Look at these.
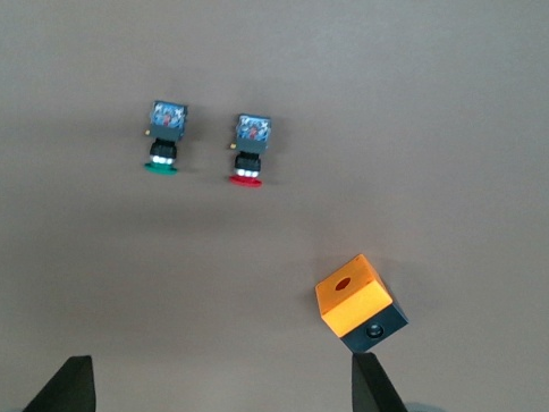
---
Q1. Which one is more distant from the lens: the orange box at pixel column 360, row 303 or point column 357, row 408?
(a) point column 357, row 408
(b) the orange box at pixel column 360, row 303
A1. b

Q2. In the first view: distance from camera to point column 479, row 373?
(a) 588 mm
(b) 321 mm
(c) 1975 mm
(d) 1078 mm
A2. a

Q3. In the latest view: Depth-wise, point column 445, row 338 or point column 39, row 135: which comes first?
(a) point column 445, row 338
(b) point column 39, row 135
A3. b

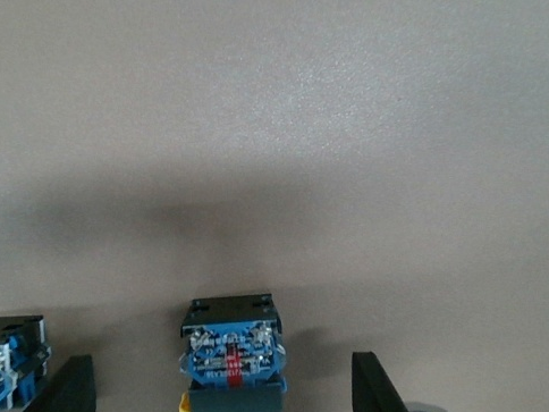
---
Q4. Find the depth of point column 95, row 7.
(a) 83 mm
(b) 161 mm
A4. b

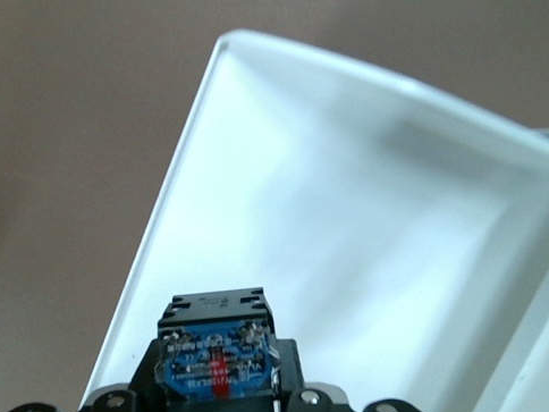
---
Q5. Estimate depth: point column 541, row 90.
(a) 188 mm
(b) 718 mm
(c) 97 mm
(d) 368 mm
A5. d

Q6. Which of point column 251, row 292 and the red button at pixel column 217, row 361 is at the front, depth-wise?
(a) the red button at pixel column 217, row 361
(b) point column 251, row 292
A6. a

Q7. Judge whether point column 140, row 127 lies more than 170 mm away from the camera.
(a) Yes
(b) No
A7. a

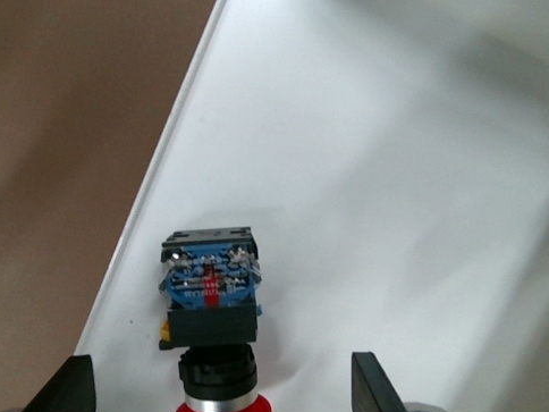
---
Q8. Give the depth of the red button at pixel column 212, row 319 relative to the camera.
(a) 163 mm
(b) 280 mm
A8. a

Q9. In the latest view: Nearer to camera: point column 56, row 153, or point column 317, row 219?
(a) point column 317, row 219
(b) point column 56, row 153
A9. a

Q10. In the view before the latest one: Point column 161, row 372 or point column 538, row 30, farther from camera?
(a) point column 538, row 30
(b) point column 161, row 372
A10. a

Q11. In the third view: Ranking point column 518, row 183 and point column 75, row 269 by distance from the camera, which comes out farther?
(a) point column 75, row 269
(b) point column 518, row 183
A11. a

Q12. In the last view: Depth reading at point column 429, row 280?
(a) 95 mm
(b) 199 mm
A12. b

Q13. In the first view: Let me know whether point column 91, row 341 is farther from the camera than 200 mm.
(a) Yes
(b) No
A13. a

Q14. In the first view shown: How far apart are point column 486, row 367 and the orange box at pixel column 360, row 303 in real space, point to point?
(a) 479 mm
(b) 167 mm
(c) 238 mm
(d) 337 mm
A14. c

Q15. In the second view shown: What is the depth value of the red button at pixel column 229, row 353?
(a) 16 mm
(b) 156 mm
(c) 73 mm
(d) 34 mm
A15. b

